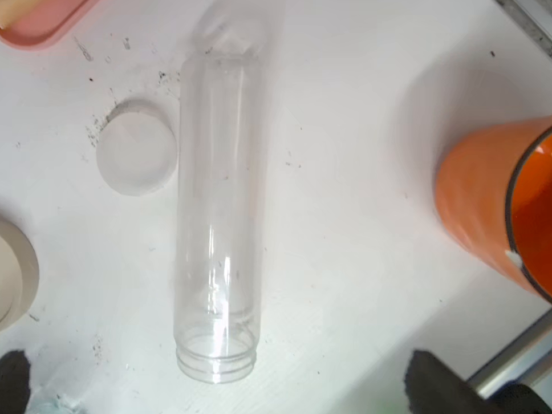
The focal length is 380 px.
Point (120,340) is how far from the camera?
28.4cm
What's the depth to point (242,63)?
25.7cm
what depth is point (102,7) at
24.6cm
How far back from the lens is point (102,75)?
25.4cm
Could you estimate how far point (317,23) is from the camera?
25.6cm
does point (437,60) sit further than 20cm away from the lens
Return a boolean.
true
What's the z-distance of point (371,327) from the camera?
28.7cm
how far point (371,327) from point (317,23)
19.6cm
